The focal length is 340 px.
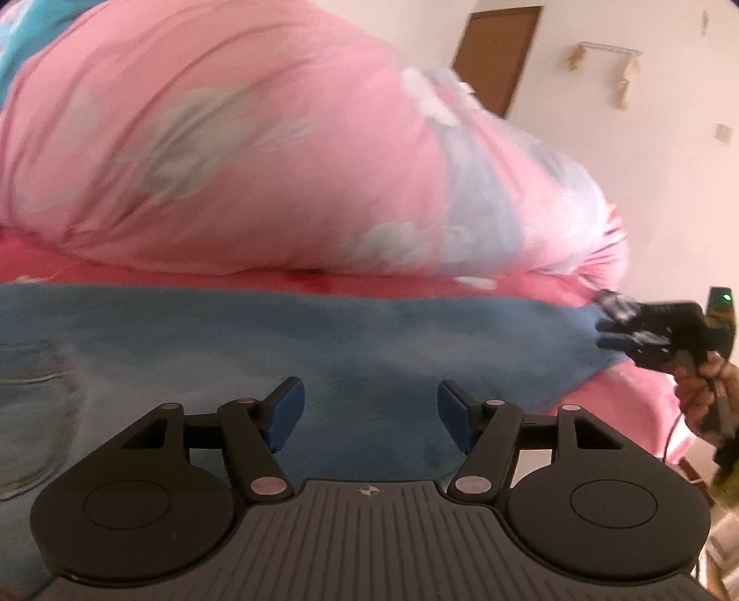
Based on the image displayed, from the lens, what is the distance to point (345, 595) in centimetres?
3.5

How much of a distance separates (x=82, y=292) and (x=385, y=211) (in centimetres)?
26.7

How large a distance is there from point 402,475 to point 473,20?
343.2 cm

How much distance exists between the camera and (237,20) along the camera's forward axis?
0.677 ft

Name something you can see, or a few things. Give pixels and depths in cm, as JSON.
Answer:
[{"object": "bulky pink floral quilt", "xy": [277, 162], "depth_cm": 25.2}, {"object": "brown door", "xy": [499, 56], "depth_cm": 200.3}]

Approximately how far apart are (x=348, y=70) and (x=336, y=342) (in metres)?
0.259

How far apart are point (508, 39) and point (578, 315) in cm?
257.3

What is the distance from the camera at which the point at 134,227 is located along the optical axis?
0.775 ft

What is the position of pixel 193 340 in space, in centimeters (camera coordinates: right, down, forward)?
(-11.1, 2.4, 19.3)

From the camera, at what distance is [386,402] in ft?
0.691

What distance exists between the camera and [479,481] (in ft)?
0.202

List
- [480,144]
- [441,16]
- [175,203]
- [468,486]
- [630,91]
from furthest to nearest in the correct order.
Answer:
[441,16] → [630,91] → [480,144] → [175,203] → [468,486]

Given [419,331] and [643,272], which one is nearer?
[419,331]

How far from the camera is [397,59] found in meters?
0.376

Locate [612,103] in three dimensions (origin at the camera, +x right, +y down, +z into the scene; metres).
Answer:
(1.313, -1.084, 1.293)

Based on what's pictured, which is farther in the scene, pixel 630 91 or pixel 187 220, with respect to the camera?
pixel 630 91

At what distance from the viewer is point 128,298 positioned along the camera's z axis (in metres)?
0.190

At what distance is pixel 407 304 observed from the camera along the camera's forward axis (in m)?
0.325
